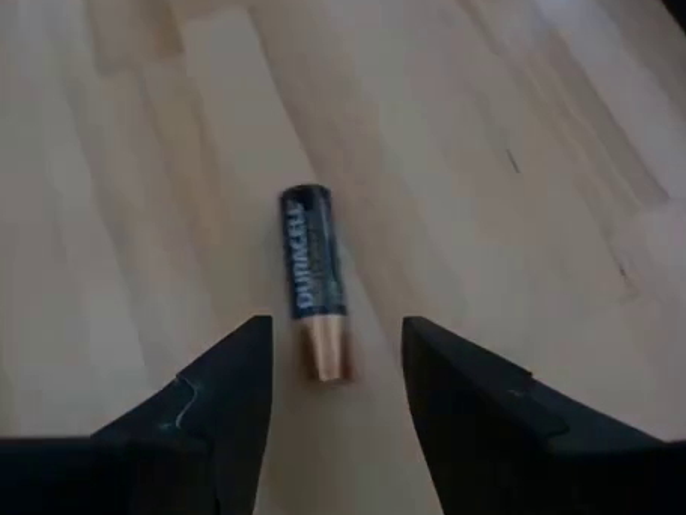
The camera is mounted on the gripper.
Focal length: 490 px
The actual length of the black-and-copper Duracell battery seen at (318,298) is close to 1.9 inches.
A grasp on the black-and-copper Duracell battery seen at (318,298) requires a jaw opening of about 0.5 inches.
